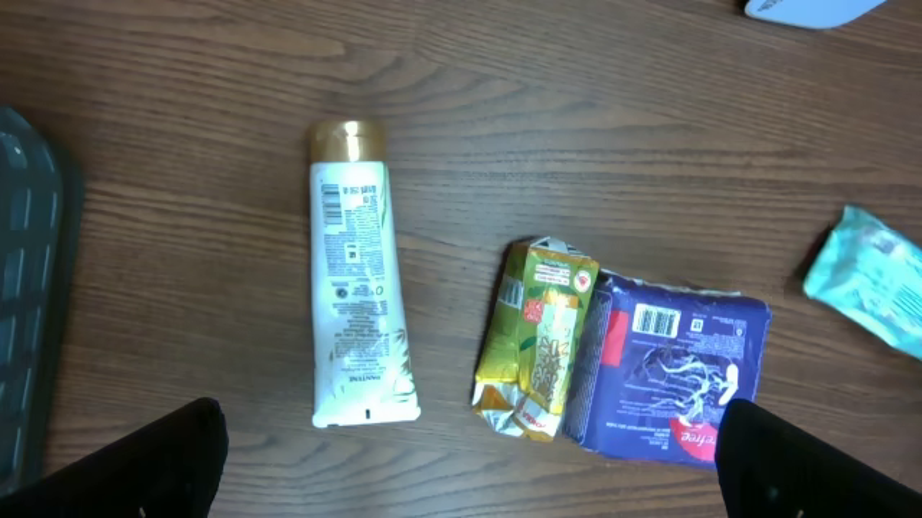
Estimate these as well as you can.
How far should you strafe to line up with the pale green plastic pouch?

Right by 0.325 m.

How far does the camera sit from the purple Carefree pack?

0.316 m.

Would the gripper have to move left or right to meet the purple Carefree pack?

Right.

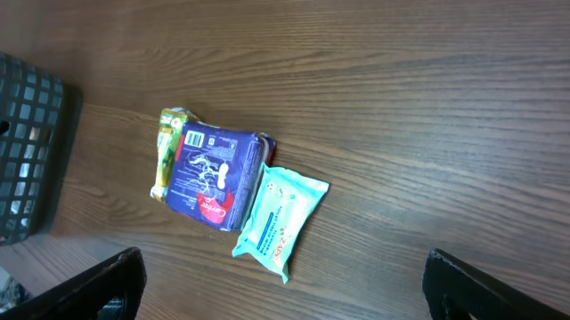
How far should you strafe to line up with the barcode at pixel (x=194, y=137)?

Left by 0.118 m.

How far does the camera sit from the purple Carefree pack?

0.355 m.

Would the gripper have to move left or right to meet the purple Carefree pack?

Left.

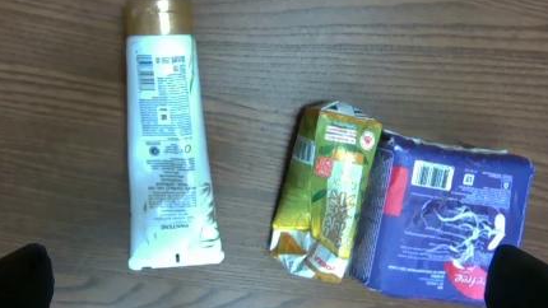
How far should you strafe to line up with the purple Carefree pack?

Right by 0.144 m.

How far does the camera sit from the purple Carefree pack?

0.316 m.

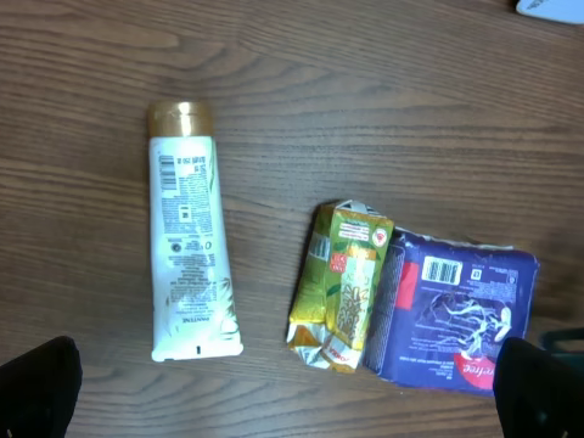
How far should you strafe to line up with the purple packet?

Right by 0.141 m.

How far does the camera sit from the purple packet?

0.316 m.

